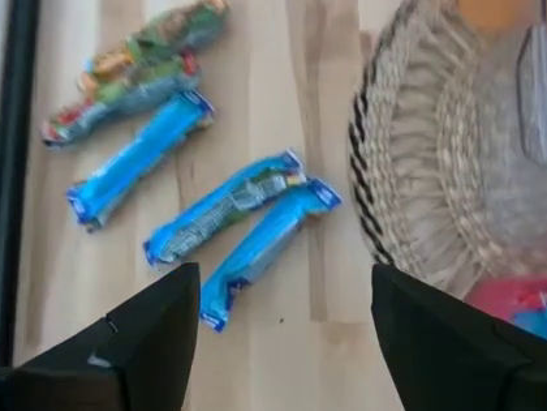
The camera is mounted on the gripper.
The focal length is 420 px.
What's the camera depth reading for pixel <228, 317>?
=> Approximately 30.8cm
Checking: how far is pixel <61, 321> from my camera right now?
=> Approximately 31.4cm
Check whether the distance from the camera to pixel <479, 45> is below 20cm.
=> No
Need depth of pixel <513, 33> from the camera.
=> Approximately 32.3cm
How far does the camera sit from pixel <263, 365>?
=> Approximately 30.1cm
